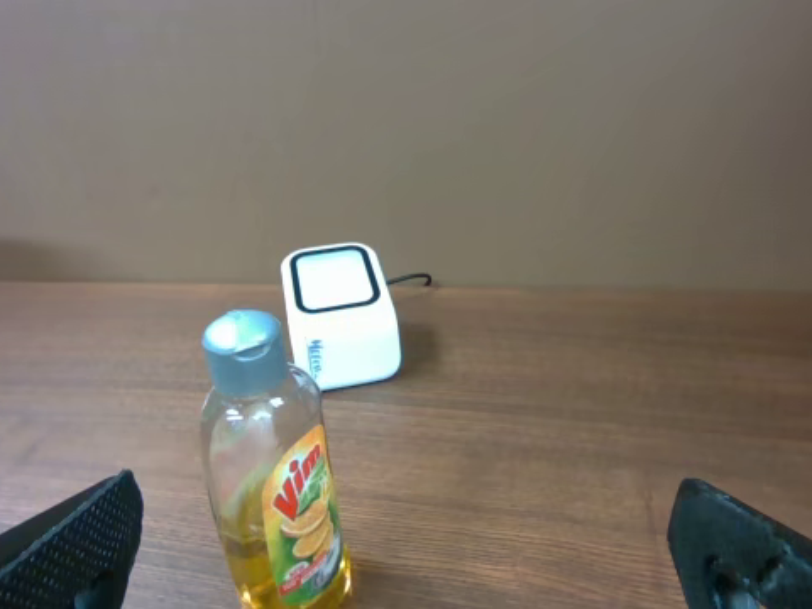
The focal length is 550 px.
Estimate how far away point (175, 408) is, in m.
0.458
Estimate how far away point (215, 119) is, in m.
0.608
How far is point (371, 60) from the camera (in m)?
0.548
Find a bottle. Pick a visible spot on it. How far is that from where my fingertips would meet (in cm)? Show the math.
Where the fingertips would meet: pixel (404, 504), depth ≈ 9.5 cm
Bottle: pixel (263, 423), depth ≈ 22.9 cm
Forward = object depth − fingertip depth = 22.9 − 9.5 = 13.4 cm
Right of the fingertips ≈ -5.9 cm
Down from the fingertips ≈ 1.5 cm
Distance = √(forward² + right² + down²) = √(13.4² + (-5.9)² + 1.5²) = 14.7 cm
